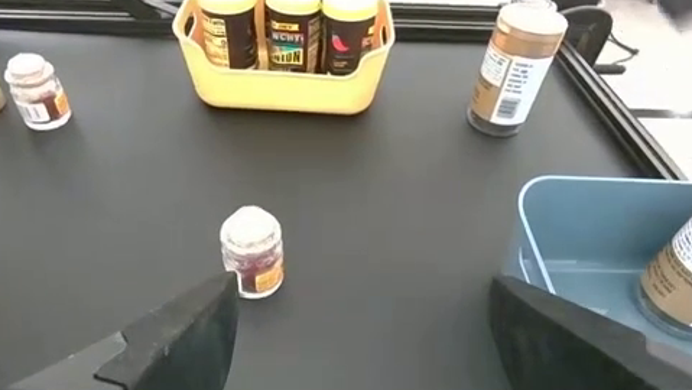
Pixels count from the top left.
**Question:** Point 340,35 is less than 0.2m from camera, true? Write 1 for yes and 0 for no.
**Answer:** 0

**Question:** Depth-wise, point 689,322 or point 166,176: which comes first?
**Answer:** point 689,322

**Question:** Ranking point 36,354 and point 55,208 by distance from the camera, which comes out farther?
**Answer:** point 55,208

**Question:** camera to point 6,260 distance pls
In meters, please.
**Answer:** ~0.32m

